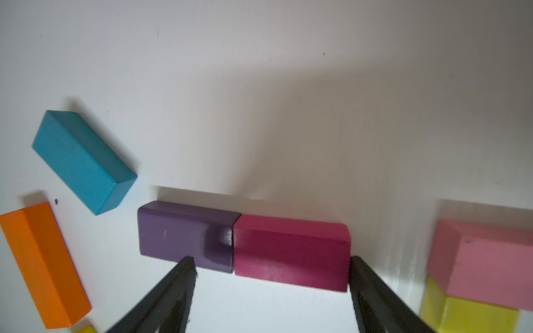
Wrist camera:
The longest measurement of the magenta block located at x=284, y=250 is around 5.8cm.
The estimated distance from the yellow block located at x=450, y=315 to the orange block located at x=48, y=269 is 24.8cm.
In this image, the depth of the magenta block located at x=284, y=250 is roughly 9.4cm.
